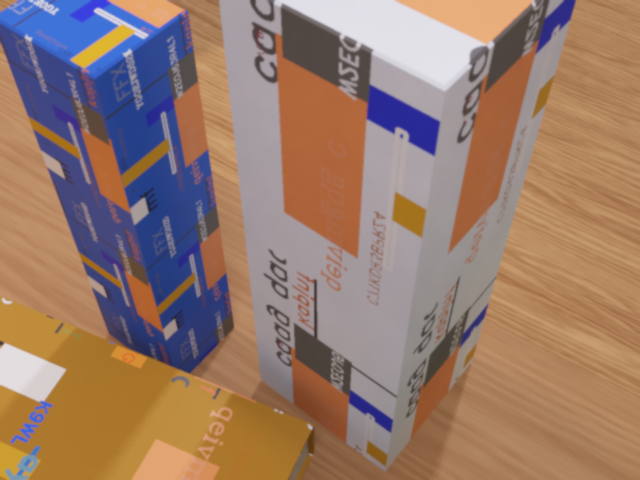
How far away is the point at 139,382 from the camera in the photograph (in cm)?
35.4

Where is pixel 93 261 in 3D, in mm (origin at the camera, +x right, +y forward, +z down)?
(-92, 344, 9)

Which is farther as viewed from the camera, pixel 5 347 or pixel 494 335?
pixel 494 335

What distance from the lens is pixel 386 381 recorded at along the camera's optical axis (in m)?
0.301

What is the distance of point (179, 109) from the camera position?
279 mm

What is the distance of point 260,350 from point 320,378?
3.5cm

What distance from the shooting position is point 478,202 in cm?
25.8

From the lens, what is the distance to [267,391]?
0.381 metres

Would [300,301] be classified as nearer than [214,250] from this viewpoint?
Yes

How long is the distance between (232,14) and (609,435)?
25.5 centimetres

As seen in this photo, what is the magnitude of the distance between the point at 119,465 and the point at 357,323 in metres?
0.118

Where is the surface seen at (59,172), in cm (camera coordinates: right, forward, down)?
(-9.4, 30.3, -2.4)

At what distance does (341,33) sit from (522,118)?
76 millimetres

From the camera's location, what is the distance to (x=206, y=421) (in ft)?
1.125

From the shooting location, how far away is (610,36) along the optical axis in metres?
1.818

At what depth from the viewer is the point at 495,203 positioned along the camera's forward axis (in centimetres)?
27.6

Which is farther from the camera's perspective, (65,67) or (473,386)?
(473,386)
